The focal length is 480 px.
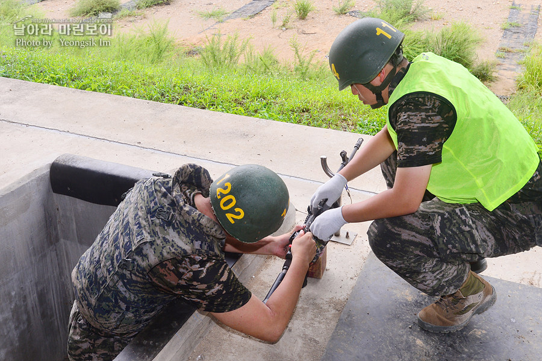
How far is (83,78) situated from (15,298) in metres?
3.73

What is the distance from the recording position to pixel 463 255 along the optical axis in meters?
2.09

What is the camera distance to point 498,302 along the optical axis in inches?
94.3

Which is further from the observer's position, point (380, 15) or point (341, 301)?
point (380, 15)

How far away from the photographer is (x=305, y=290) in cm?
254

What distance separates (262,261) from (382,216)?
3.03 feet

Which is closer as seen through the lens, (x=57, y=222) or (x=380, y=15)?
(x=57, y=222)

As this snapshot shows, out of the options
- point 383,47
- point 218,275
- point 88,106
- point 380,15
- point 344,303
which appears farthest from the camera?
point 380,15

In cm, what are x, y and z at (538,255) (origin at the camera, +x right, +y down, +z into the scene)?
(153, 43, 276)

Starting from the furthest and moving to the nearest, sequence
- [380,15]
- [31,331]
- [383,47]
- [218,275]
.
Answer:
[380,15], [31,331], [383,47], [218,275]

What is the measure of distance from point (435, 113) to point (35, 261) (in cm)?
255

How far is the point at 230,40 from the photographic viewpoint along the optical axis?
975 centimetres

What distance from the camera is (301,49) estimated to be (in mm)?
10906

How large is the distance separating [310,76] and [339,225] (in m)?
5.91

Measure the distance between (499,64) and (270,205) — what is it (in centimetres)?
935

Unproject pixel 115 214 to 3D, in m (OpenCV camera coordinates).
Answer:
(-0.63, 0.14, 1.94)

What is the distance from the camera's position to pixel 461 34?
8820 millimetres

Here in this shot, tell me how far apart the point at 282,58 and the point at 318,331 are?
8405mm

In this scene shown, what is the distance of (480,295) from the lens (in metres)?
2.21

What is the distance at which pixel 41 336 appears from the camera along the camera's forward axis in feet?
10.5

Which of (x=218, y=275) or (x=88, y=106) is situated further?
(x=88, y=106)

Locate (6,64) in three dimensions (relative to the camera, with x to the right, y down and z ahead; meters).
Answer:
(-3.51, -1.54, 6.39)

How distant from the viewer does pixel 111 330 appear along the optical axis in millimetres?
1927
